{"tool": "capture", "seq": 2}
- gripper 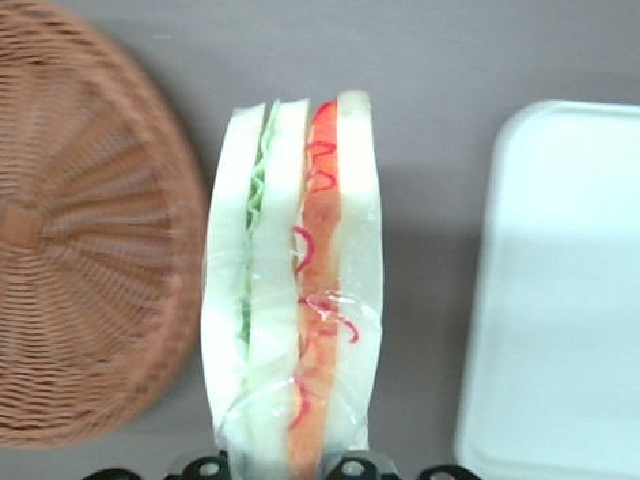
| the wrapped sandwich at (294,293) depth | 0.130 m. |
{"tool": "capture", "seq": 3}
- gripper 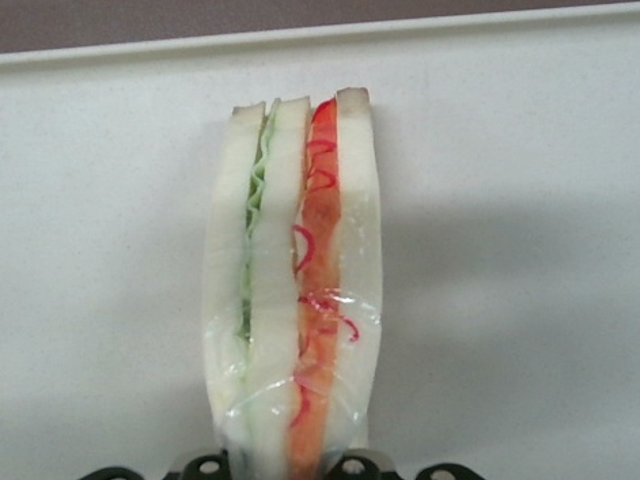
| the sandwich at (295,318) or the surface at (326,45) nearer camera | The sandwich at (295,318). |
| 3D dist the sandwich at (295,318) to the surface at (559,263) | 0.134 m. |
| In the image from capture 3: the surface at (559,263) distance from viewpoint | 0.210 m. |
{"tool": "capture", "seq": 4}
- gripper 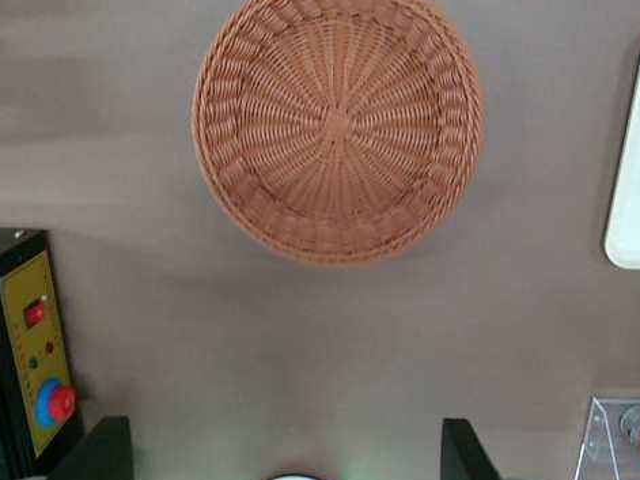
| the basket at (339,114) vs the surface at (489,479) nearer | The surface at (489,479). |
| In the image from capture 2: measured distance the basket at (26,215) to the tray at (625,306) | 0.406 m. |
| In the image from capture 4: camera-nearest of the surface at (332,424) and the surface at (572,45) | The surface at (572,45). |
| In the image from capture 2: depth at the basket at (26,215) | 0.366 m. |
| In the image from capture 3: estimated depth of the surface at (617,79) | 0.200 m. |
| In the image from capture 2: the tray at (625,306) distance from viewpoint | 0.336 m. |
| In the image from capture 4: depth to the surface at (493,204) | 0.606 m. |
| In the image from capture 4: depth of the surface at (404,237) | 0.569 m. |
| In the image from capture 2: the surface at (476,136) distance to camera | 0.331 m. |
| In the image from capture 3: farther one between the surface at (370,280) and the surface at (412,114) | The surface at (412,114). |
